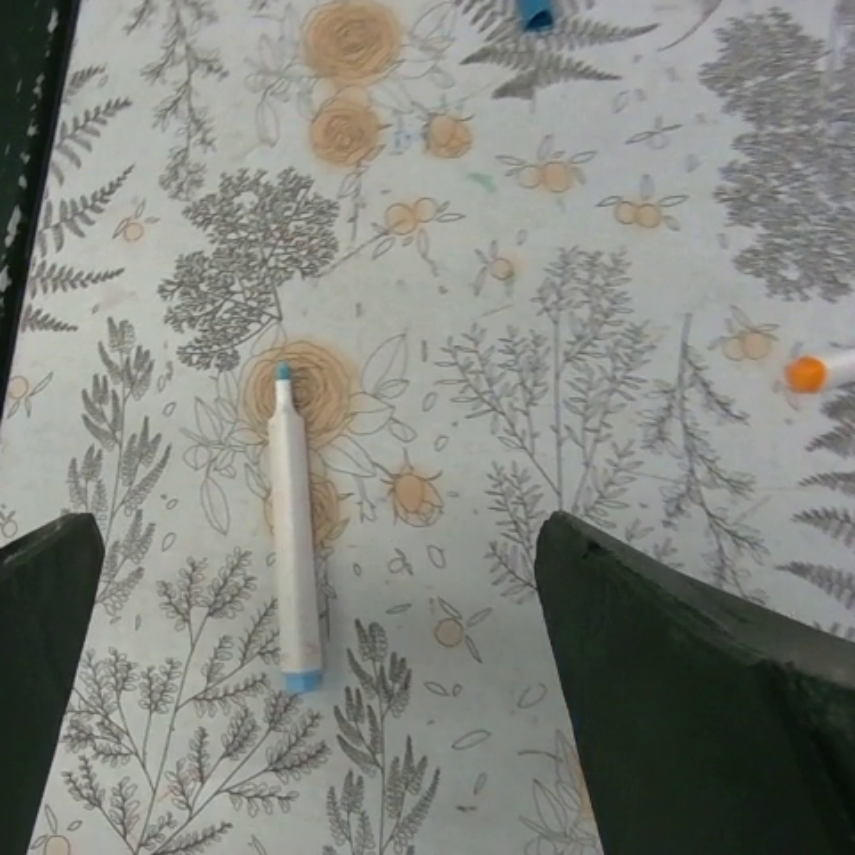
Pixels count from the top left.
In order to align with the white blue-tipped pen at (285, 426), should the arm translate left or right? Format: JSON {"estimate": "left"}
Would the white blue-tipped pen at (285, 426) remain out ahead of the end effector after it moves 5 in forward? Format: JSON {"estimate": false}
Tell me how far the end effector's fingertips are from the blue cap at (301, 681). Report lengths in inches. Round it. Format: JSON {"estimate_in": 5}
